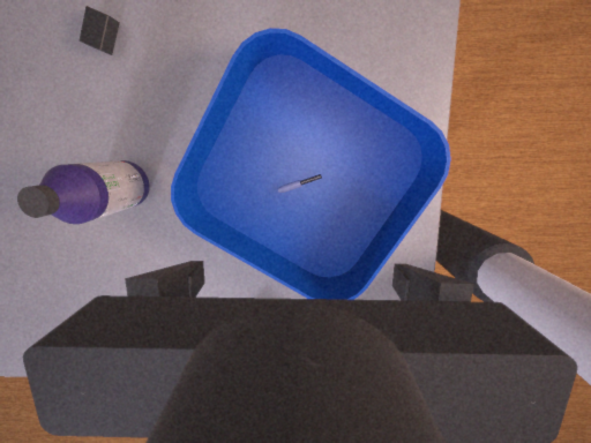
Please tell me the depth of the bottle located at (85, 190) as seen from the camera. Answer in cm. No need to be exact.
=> 31 centimetres
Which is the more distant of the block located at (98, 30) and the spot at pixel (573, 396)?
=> the spot at pixel (573, 396)
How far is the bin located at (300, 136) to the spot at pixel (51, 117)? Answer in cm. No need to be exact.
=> 34 centimetres
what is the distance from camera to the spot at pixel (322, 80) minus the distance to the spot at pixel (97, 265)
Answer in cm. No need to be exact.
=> -8 centimetres
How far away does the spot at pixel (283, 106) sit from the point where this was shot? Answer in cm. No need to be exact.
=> 39 centimetres
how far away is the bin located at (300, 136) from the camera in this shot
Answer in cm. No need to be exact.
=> 40 centimetres
